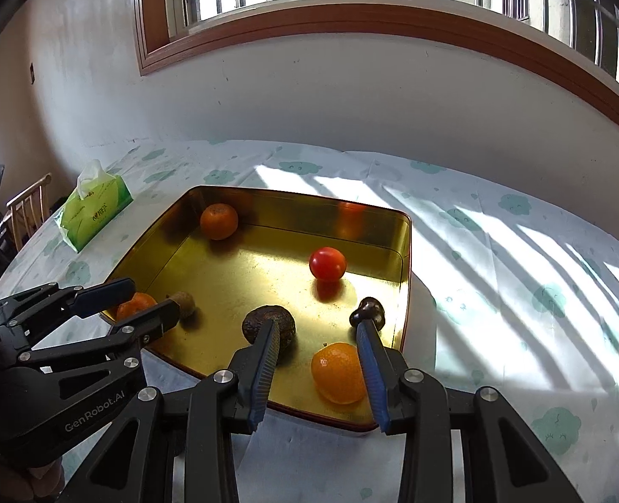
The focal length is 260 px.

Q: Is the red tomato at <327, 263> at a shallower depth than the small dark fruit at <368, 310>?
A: nope
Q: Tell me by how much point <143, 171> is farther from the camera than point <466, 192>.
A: 121 millimetres
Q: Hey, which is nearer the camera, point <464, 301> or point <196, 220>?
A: point <464, 301>
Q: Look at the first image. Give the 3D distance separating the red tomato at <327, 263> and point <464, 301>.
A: 130 millimetres
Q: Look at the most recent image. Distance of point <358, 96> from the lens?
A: 460 millimetres
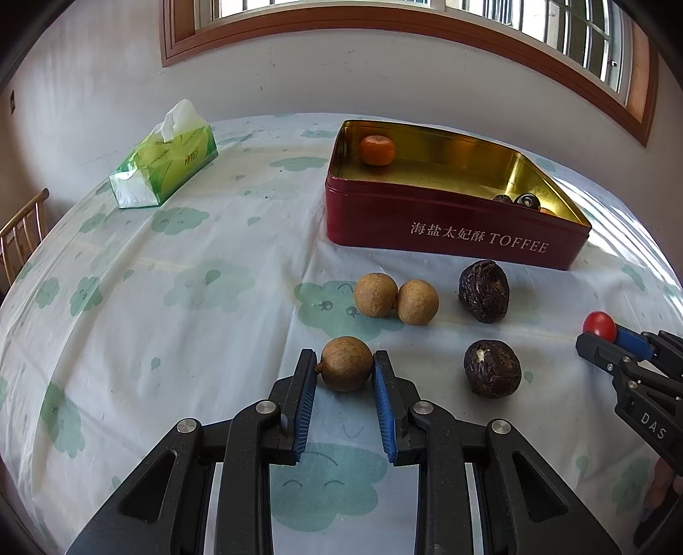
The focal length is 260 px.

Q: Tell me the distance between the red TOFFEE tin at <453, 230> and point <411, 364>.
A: 98 millimetres
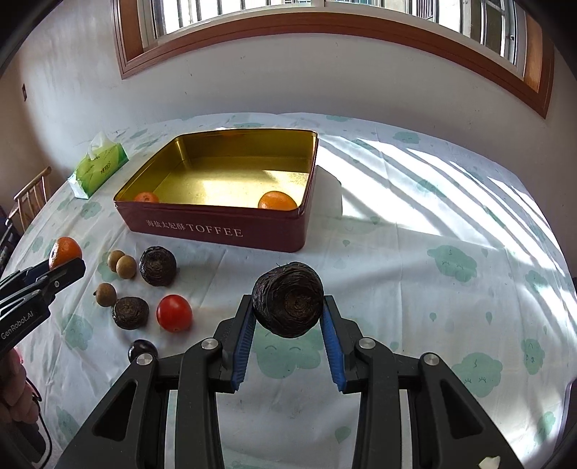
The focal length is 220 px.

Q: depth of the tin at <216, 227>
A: 201 millimetres
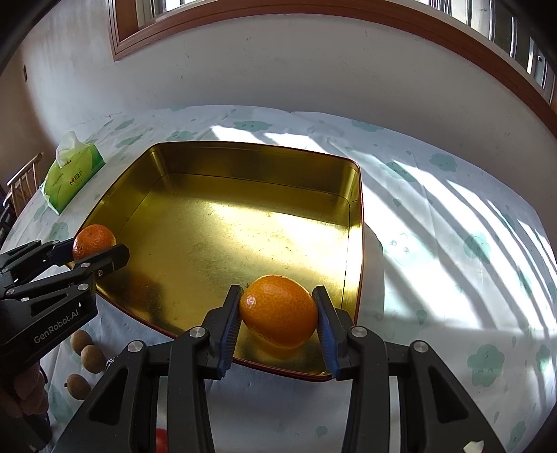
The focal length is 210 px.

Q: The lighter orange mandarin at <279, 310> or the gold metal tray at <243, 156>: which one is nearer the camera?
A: the lighter orange mandarin
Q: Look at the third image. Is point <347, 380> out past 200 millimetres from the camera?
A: nope
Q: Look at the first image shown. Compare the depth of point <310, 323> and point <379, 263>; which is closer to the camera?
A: point <310, 323>
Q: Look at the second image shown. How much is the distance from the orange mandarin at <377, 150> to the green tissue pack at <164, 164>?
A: 241 millimetres
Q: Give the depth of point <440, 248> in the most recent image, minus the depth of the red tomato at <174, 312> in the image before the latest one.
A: 32 millimetres
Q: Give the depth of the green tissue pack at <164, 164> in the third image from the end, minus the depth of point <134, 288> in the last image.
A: 61 millimetres
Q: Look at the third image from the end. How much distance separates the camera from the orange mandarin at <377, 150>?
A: 262 millimetres
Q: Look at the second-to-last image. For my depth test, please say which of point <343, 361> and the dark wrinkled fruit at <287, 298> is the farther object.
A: the dark wrinkled fruit at <287, 298>
